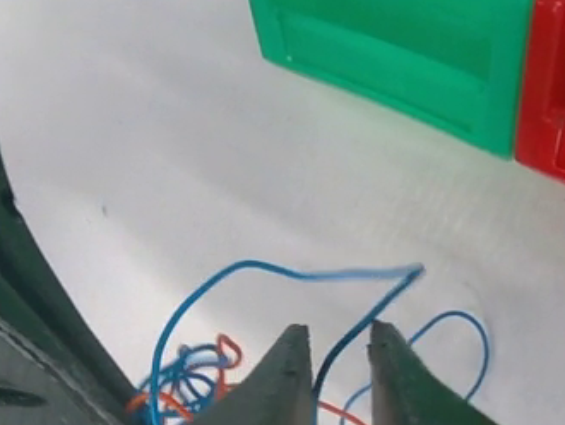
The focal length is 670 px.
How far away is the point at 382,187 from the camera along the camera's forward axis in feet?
0.962

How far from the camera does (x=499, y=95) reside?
0.220 meters

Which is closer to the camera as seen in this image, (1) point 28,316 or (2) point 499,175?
(1) point 28,316

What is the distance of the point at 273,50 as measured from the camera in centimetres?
29.2

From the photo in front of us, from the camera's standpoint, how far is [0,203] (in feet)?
0.572

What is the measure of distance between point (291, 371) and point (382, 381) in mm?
15

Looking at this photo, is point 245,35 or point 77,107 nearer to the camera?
point 245,35

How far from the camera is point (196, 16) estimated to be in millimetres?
366

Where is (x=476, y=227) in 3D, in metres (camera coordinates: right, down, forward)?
(0.080, 0.006, 0.268)

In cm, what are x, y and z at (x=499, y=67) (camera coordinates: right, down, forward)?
(7.0, -4.7, 21.3)

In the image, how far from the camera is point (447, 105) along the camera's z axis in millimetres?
245

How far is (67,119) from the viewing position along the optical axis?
1.347 ft

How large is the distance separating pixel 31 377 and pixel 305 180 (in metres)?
0.175

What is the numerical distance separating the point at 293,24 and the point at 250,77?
0.069 metres

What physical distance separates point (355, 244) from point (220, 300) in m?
0.079

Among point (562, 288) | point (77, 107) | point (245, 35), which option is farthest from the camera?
point (77, 107)

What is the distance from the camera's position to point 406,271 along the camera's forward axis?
282mm

